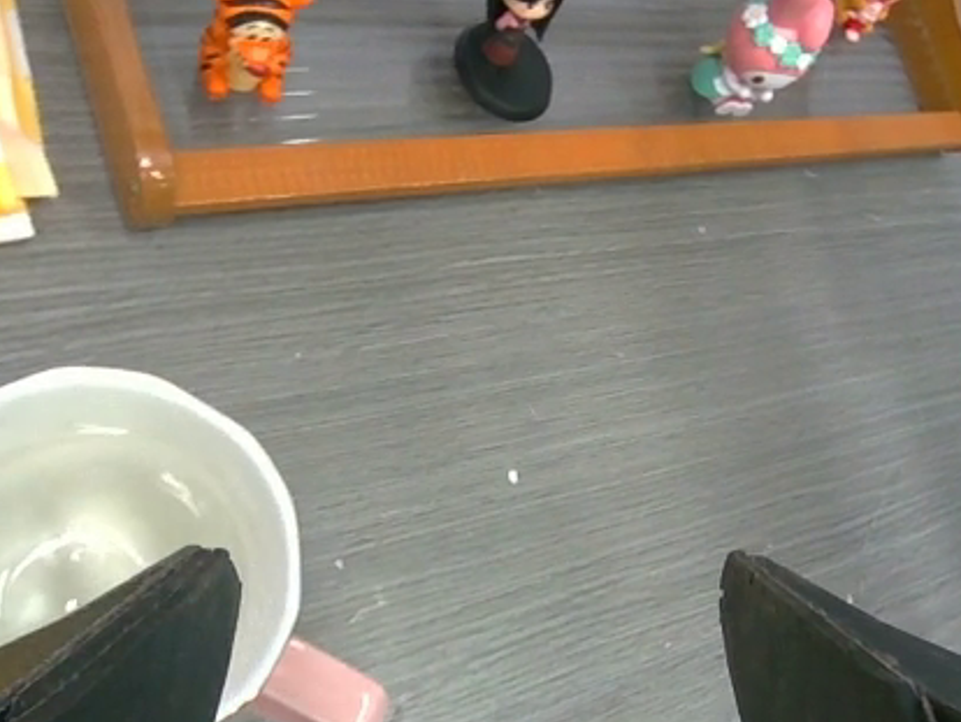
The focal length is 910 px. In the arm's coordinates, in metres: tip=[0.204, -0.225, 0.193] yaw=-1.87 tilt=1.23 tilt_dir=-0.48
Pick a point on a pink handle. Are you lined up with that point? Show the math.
Pink handle: at (316, 697)
Spot straight below the gripper: (237, 660)
Offset right in the picture ≈ -0.001 m
Offset up in the picture ≈ -0.016 m
Picture right, in the arm's axes = (cos(yaw), sin(yaw)) = (cos(-1.87), sin(-1.87)) = (-0.295, -0.956)
Picture up, in the arm's axes = (-sin(yaw), cos(yaw)) = (0.956, -0.295)
Move = offset right × picture right + offset up × picture up = -0.001 × (-0.295, -0.956) + (-0.016) × (0.956, -0.295) = (-0.015, 0.006) m
Goal = tip + move = (0.204, -0.225) + (-0.015, 0.006) = (0.189, -0.219) m
Length of the move = √((-0.015)² + 0.006²) = 0.016 m
Lined up (within 0.02 m)? 0.016 < 0.02, so yes
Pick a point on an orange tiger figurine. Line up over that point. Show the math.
Orange tiger figurine: at (244, 42)
Spot straight below the gripper: (237, 660)
Offset right in the picture ≈ -0.026 m
Offset up in the picture ≈ 0.188 m
Picture right, in the arm's axes = (cos(yaw), sin(yaw)) = (cos(-1.87), sin(-1.87)) = (-0.295, -0.956)
Picture up, in the arm's axes = (-sin(yaw), cos(yaw)) = (0.956, -0.295)
Move = offset right × picture right + offset up × picture up = -0.026 × (-0.295, -0.956) + 0.188 × (0.956, -0.295) = (0.187, -0.031) m
Goal = tip + move = (0.204, -0.225) + (0.187, -0.031) = (0.391, -0.256) m
Length of the move = √(0.187² + (-0.031)²) = 0.190 m
Lined up to begin with (within 0.02 m)? 0.190 ≥ 0.02, so no
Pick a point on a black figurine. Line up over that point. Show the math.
Black figurine: at (502, 66)
Spot straight below the gripper: (237, 660)
Offset right in the picture ≈ 0.082 m
Offset up in the picture ≈ 0.243 m
Picture right, in the arm's axes = (cos(yaw), sin(yaw)) = (cos(-1.87), sin(-1.87)) = (-0.295, -0.956)
Picture up, in the arm's axes = (-sin(yaw), cos(yaw)) = (0.956, -0.295)
Move = offset right × picture right + offset up × picture up = 0.082 × (-0.295, -0.956) + 0.243 × (0.956, -0.295) = (0.208, -0.150) m
Goal = tip + move = (0.204, -0.225) + (0.208, -0.150) = (0.412, -0.375) m
Length of the move = √(0.208² + (-0.150)²) = 0.256 m
Lined up to begin with (within 0.02 m)? 0.256 ≥ 0.02, so no
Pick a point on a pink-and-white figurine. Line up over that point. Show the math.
Pink-and-white figurine: at (781, 26)
Spot straight below the gripper: (237, 660)
Offset right in the picture ≈ 0.193 m
Offset up in the picture ≈ 0.271 m
Picture right, in the arm's axes = (cos(yaw), sin(yaw)) = (cos(-1.87), sin(-1.87)) = (-0.295, -0.956)
Picture up, in the arm's axes = (-sin(yaw), cos(yaw)) = (0.956, -0.295)
Move = offset right × picture right + offset up × picture up = 0.193 × (-0.295, -0.956) + 0.271 × (0.956, -0.295) = (0.202, -0.264) m
Goal = tip + move = (0.204, -0.225) + (0.202, -0.264) = (0.406, -0.489) m
Length of the move = √(0.202² + (-0.264)²) = 0.332 m
Lined up to begin with (within 0.02 m)? 0.332 ≥ 0.02, so no
